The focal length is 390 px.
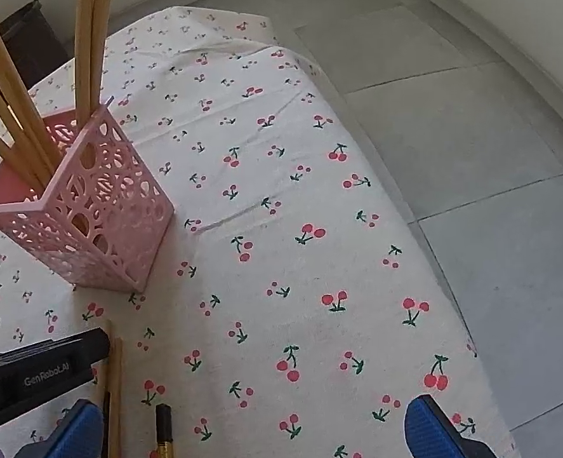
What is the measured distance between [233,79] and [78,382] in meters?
0.286

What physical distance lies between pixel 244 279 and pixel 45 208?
118mm

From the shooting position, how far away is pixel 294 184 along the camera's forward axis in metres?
0.254

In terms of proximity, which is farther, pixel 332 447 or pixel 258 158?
pixel 258 158

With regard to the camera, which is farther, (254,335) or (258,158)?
(258,158)

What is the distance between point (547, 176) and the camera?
1.681 ft

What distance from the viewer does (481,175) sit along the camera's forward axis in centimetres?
53.6

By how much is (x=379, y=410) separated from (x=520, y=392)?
0.328 metres

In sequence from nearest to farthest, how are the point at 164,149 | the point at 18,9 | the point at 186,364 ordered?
the point at 186,364, the point at 164,149, the point at 18,9

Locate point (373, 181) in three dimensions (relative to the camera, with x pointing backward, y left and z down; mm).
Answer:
(-246, -59, -32)

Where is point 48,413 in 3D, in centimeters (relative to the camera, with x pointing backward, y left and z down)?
(-20.4, 15.5, 11.7)

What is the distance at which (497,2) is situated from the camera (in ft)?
1.817

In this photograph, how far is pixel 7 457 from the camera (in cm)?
19.0

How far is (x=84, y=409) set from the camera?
90 mm

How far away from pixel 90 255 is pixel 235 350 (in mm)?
96

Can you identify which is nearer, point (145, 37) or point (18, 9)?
point (145, 37)

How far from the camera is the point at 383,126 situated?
622 millimetres

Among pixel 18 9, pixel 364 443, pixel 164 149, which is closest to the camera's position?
pixel 364 443

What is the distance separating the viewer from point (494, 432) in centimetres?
15.1

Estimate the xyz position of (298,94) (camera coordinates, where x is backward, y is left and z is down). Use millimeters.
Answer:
(-305, -15, -109)

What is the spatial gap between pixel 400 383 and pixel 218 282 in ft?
0.388

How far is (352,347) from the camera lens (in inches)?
7.49

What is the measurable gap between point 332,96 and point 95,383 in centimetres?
62.1
